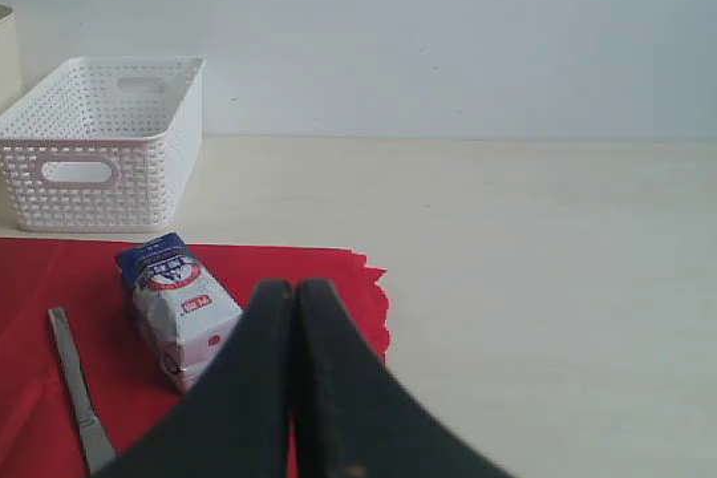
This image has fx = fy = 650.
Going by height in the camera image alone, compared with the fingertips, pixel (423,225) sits higher.
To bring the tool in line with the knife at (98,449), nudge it left.
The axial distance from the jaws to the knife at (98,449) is 7 in.
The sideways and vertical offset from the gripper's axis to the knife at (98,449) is 4 in left and 8 in down.
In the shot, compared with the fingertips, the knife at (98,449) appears lower.
